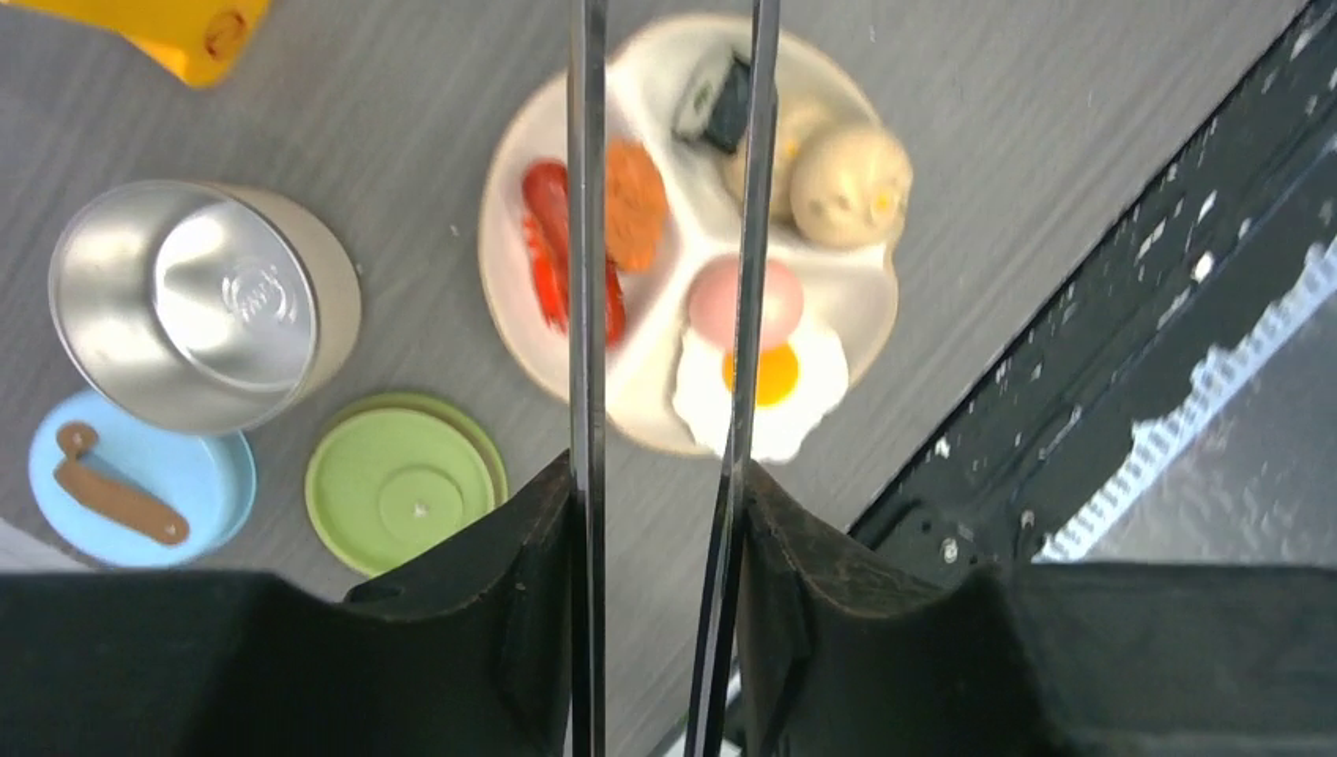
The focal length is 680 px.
In image coordinates, is the red sausages located right or left of the fried egg at (781,387)?
Left.
Which direction, right or left, would a robot push the blue lid at (205,473) to get it to the fried egg at (781,387)?
Right.
Looking at the gripper camera image, is the beige bun narrower than 9 centimetres?
Yep.
Which way must the blue lid at (205,473) move to reach the pink egg at (710,300), left or right?
Right.
